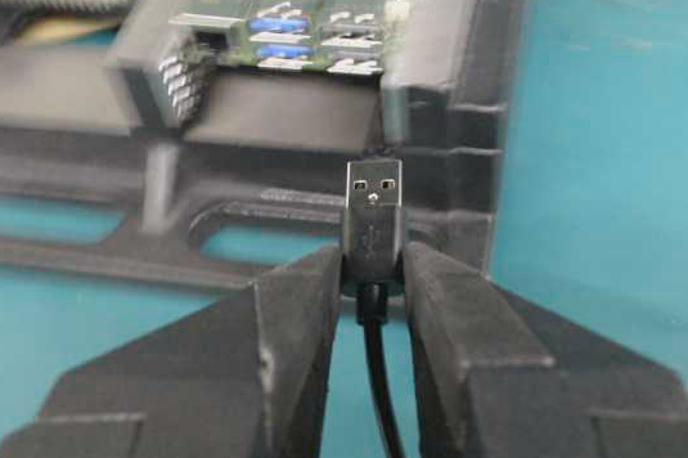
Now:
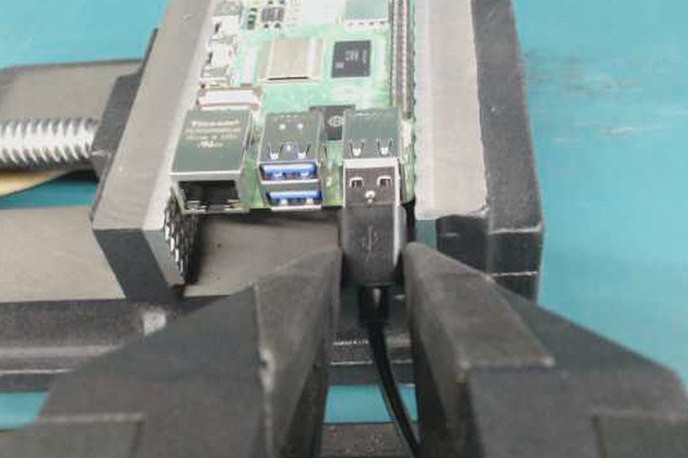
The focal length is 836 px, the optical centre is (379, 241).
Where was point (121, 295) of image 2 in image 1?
[127, 133]
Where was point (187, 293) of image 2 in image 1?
[186, 138]
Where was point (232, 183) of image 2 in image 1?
[229, 35]
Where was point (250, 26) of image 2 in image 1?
out of view
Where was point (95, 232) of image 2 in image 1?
[105, 68]
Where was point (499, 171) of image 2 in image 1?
[479, 54]
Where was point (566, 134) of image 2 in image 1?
[582, 42]
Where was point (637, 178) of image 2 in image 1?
[640, 90]
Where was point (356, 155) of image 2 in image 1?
[337, 18]
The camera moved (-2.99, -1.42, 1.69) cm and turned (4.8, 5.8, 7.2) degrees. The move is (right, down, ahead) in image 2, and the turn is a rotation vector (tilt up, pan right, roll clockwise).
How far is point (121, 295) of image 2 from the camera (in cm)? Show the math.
Same point in image 1: (127, 133)
Lens distortion: small
With the camera's turn undone = (127, 133) rotated by (-4.8, -5.8, -7.2) degrees = (26, 240)
Shift in x = 26 - 121 = -95 px
Pixels from centre = 26 - 379 = -353 px
Depth = (focal length · move right - pixels from centre · move ahead) / shift = (836 · (-2.99) - (-353) · 1.69) / (-95) = (-2499.64 - (-596.57)) / (-95) = -1903.07 / (-95) = 20.0 cm
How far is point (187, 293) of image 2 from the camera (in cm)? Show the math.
Same point in image 1: (186, 138)
Lens distortion: small
With the camera's turn undone = (186, 138) rotated by (-4.8, -5.8, -7.2) degrees = (89, 237)
Shift in x = 89 - 187 = -98 px
Pixels from centre = 89 - 379 = -290 px
Depth = (focal length · move right - pixels from centre · move ahead) / shift = (836 · (-2.99) - (-290) · 1.69) / (-98) = (-2499.64 - (-490.1)) / (-98) = -2009.54 / (-98) = 20.5 cm
